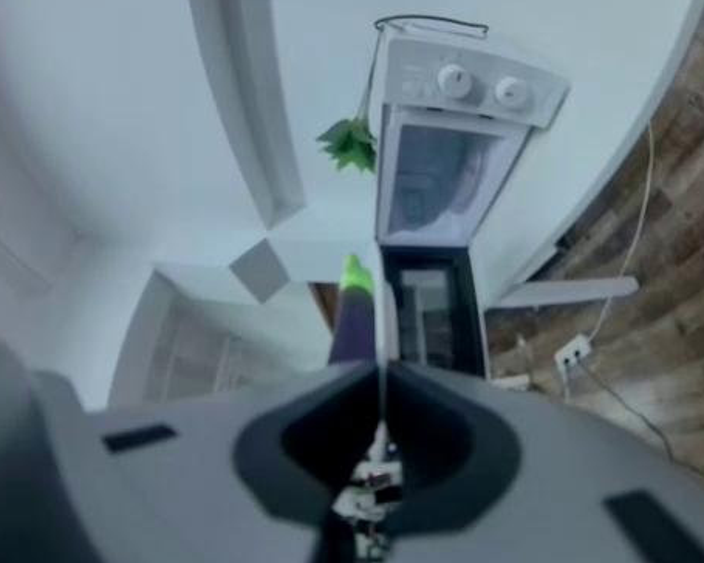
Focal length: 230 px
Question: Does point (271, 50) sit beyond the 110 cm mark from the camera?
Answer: no

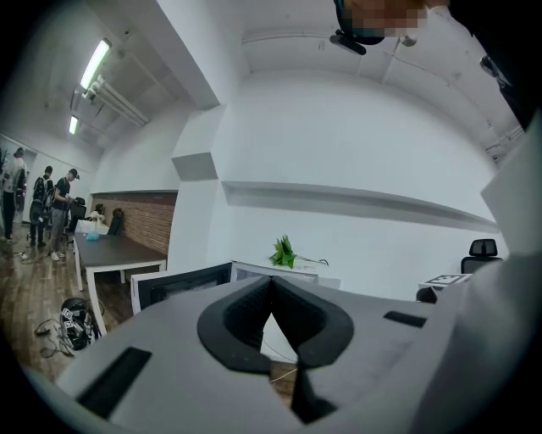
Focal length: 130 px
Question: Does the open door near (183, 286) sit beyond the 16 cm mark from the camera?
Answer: yes

